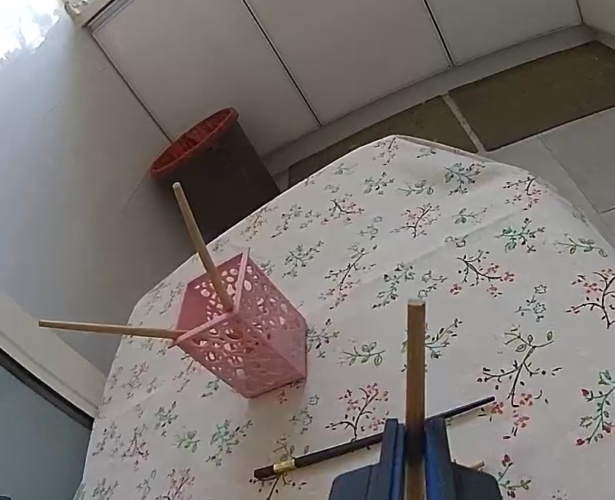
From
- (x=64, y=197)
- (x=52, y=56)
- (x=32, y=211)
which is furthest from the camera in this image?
(x=52, y=56)

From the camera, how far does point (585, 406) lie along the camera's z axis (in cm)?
23.9

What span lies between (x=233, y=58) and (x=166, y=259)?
549 millimetres

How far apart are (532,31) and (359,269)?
3.432 ft

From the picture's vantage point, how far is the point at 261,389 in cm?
41.1

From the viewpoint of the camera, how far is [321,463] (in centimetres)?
32.5

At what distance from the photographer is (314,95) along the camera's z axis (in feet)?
4.12

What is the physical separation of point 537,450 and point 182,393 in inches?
14.72

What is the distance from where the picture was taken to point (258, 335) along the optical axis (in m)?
0.36

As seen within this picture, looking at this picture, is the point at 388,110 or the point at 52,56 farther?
the point at 388,110

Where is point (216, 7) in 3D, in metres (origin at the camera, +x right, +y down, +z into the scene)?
(-0.266, -0.629, 1.095)

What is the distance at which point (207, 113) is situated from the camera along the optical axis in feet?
4.21

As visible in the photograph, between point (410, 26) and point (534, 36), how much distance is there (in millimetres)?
350

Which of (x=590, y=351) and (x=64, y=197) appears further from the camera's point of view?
(x=64, y=197)

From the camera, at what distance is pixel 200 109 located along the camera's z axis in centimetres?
127.7

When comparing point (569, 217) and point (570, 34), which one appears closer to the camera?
point (569, 217)

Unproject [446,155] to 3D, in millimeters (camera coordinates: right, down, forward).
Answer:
(156, -112, 517)

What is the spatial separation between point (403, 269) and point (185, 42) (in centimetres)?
102.8

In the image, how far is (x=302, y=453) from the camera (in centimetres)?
34.0

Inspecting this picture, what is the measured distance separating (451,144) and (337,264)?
681 millimetres

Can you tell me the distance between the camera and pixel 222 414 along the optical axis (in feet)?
1.40

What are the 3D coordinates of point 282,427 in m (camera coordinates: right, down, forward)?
(-0.025, 0.145, 0.371)

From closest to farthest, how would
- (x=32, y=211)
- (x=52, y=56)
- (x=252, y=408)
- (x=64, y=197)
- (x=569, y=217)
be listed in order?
(x=569, y=217) → (x=252, y=408) → (x=32, y=211) → (x=64, y=197) → (x=52, y=56)
